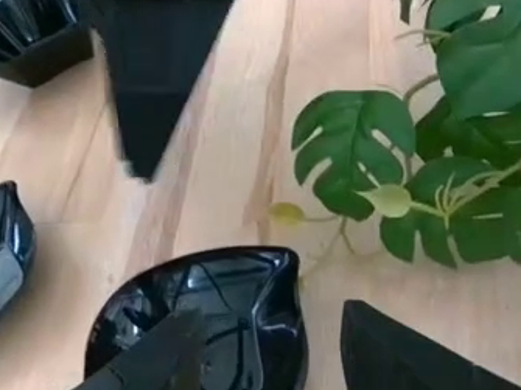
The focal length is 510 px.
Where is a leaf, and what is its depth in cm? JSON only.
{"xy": [346, 115], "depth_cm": 18.2}
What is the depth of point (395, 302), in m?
0.205
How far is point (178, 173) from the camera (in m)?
0.278
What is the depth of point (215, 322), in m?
0.184
